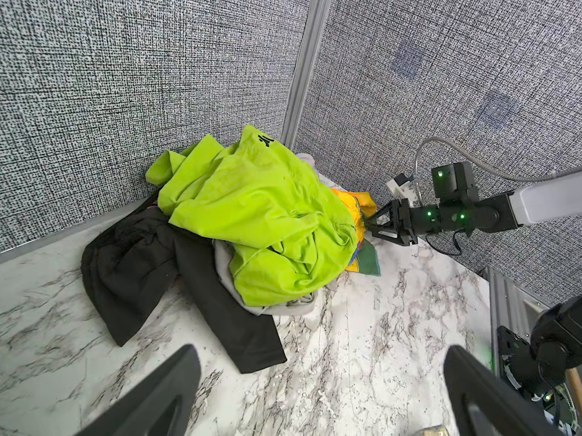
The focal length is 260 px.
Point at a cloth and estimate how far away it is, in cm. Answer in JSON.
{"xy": [242, 192], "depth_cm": 39.7}
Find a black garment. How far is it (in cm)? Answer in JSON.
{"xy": [143, 251], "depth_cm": 34.6}
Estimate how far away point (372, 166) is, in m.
0.79
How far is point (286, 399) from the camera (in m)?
0.34
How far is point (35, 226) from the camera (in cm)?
40.3
